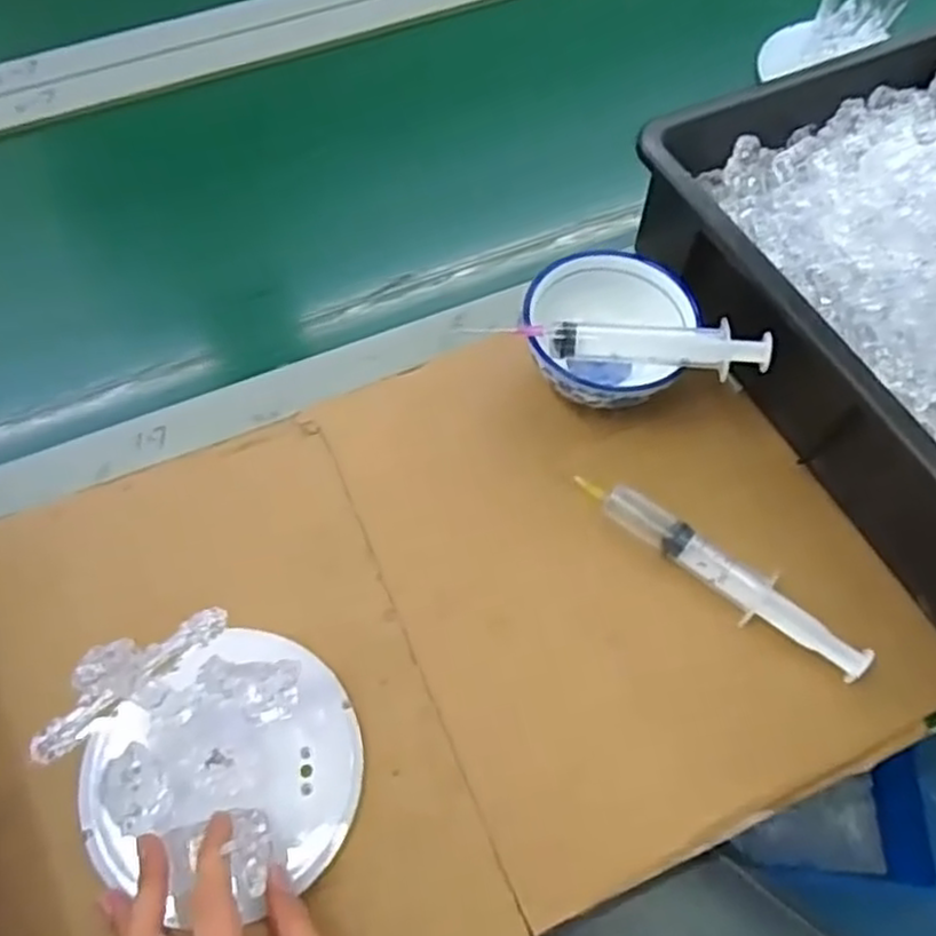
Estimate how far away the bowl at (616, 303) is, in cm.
47.4
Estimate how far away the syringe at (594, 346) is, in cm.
43.3
